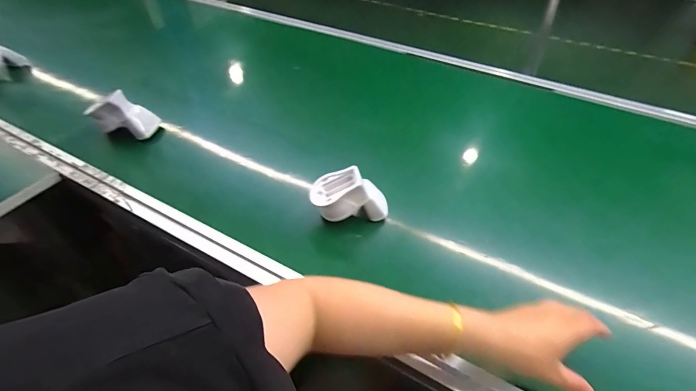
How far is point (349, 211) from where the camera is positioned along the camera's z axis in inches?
20.56

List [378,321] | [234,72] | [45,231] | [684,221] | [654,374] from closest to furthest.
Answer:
[378,321], [654,374], [684,221], [45,231], [234,72]

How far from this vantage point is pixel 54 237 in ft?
2.109

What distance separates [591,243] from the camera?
1.960ft

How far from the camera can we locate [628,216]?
1.848ft

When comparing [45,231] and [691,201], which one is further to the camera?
[45,231]

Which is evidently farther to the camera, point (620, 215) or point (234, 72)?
point (234, 72)

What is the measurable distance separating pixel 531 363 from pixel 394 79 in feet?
3.059

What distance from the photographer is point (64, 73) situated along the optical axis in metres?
1.669

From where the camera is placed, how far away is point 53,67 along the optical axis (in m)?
1.611

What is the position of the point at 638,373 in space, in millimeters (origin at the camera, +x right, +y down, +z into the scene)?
(348, 214, 390)

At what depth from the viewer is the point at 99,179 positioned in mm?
586

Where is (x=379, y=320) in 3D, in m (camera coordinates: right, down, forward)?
(0.032, 0.129, 0.337)

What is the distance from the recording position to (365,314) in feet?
1.099

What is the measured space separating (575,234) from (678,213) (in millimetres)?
144

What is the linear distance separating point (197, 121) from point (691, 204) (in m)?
1.738

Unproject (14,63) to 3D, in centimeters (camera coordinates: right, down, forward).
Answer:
(-85.1, -33.7, 82.7)

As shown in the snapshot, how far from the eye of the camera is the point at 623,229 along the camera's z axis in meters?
0.567

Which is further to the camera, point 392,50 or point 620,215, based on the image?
point 392,50

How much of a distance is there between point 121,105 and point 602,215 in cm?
91.8

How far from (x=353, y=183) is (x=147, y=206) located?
14.12 inches

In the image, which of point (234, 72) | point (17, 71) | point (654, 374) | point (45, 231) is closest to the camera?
point (654, 374)

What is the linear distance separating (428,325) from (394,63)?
3.005 feet
